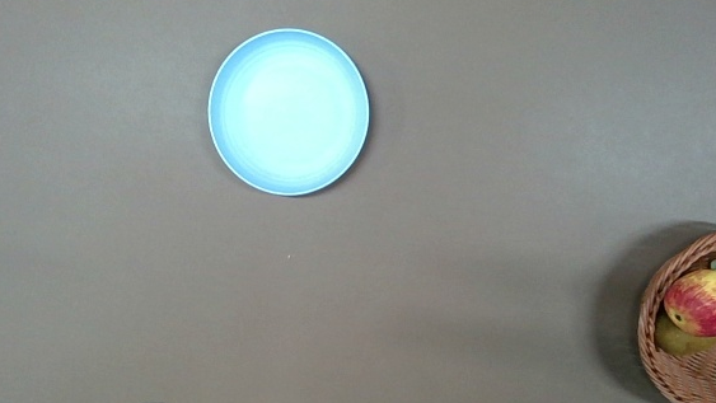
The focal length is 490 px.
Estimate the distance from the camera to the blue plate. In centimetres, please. 62.0
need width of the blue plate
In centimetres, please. 20.0
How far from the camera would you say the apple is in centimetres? 52.2
